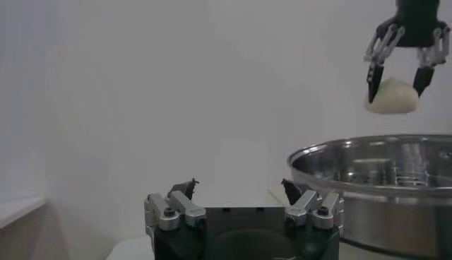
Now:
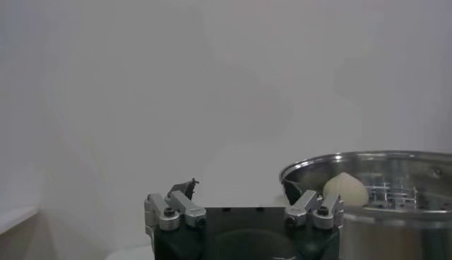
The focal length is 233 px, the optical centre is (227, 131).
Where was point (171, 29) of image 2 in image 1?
[174, 16]
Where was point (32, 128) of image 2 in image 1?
[37, 119]
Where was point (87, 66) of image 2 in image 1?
[90, 55]
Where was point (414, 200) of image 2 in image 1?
[425, 183]
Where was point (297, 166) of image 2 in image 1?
[306, 151]
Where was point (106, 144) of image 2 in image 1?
[111, 134]
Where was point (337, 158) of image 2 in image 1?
[347, 143]
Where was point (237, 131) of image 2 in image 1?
[243, 120]
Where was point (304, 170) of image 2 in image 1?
[312, 155]
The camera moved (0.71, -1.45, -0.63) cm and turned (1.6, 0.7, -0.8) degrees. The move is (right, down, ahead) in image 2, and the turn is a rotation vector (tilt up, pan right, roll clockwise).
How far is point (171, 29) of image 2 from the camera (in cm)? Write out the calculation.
In image 1: (174, 16)
Lens distortion: small
Without the rotation = (174, 16) rotated by (-1.6, -0.7, 0.8) degrees = (173, 23)
Parallax in y = 23 - 29 = -6 px, too small to triangulate
Depth by eye ≈ 62.0 cm
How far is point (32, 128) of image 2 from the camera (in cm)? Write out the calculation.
In image 1: (37, 119)
Lens distortion: small
Without the rotation = (37, 119) rotated by (-1.6, -0.7, 0.8) degrees = (33, 123)
Parallax in y = 123 - 128 = -5 px, too small to triangulate
Depth by eye ≈ 61.1 cm
